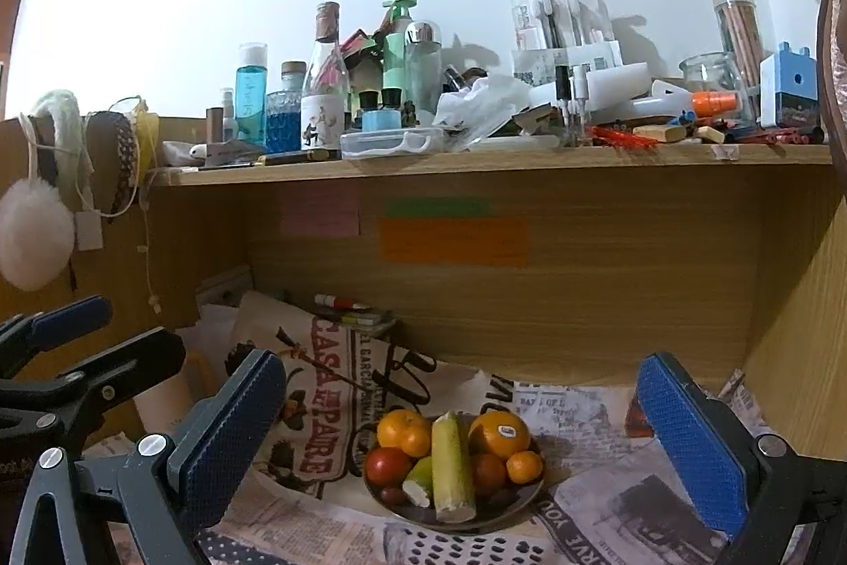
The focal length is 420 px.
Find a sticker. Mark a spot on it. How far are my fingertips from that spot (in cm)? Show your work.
Where the fingertips would meet: at (463, 355), depth: about 12.9 cm
Sticker: at (409, 240), depth: about 58.0 cm
Ahead = object depth - fingertip depth = 58.0 - 12.9 = 45.1 cm
Right of the fingertips: about -7.1 cm
Down from the fingertips: about -3.4 cm
Straight-line distance = sqrt(ahead^2 + right^2 + down^2) = sqrt(45.1^2 + (-7.1)^2 + (-3.4)^2) = 45.8 cm
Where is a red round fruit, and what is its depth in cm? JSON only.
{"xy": [386, 466], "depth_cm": 37.4}
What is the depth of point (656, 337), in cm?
50.7
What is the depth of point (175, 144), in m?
0.447
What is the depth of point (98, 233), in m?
0.361
